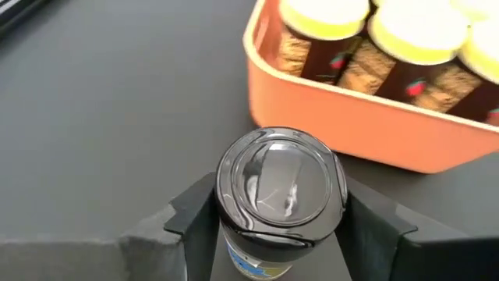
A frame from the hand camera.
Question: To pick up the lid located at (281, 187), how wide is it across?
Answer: 4.3 centimetres.

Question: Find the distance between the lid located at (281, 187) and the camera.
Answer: 8.2 centimetres.

